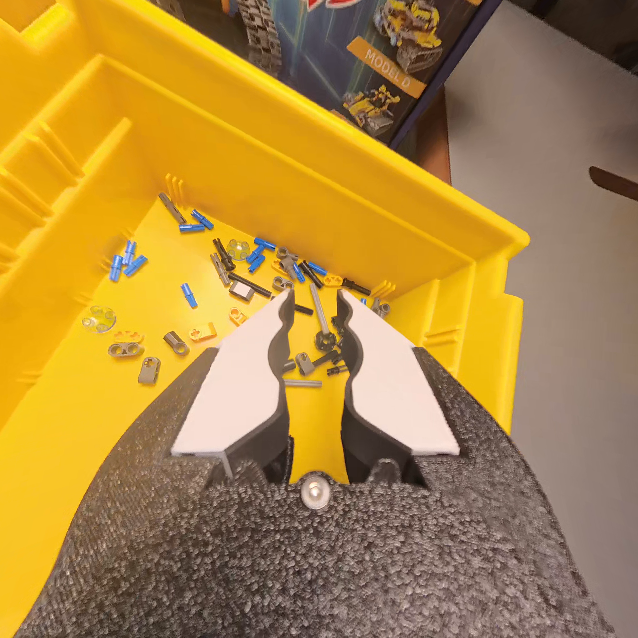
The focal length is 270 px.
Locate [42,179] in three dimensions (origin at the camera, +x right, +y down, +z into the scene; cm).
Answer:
(-11.6, -5.8, 11.2)

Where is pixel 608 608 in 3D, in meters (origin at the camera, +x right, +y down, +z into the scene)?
(0.160, 0.161, 0.148)

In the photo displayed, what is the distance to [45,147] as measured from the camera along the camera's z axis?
106 mm

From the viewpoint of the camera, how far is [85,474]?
0.139m

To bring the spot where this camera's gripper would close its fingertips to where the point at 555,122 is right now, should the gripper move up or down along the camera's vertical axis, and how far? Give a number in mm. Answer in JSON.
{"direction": "up", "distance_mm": 155}

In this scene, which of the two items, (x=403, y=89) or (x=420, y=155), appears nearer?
(x=403, y=89)

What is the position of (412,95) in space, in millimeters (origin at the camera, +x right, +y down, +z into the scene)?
(54, -130, 156)

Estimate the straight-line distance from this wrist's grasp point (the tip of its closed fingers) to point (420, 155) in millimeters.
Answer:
148

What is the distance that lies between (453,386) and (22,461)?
0.201 metres

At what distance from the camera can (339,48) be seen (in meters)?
0.151

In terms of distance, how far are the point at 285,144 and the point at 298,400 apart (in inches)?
5.73

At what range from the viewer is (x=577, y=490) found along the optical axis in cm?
16.0

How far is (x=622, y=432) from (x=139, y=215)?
351mm

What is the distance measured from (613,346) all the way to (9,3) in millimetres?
367

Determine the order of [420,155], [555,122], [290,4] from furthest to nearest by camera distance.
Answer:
[555,122] → [420,155] → [290,4]

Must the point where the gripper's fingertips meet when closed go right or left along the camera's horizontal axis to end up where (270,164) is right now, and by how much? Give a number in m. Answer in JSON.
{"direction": "left", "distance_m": 0.024}

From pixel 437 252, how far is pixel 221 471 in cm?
14.3

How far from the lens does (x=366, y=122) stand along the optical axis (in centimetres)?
18.1

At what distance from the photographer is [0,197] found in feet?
0.331

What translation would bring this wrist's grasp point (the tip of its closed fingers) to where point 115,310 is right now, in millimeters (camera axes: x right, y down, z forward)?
(-121, 9, 6)

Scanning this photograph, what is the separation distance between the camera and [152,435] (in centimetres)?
6.6

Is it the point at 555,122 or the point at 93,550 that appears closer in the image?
the point at 93,550

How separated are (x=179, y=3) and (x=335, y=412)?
11.02 inches

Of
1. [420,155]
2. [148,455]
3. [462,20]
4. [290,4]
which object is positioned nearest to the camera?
[148,455]

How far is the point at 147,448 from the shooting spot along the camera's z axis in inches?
2.48

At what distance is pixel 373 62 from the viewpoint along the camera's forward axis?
0.490 ft
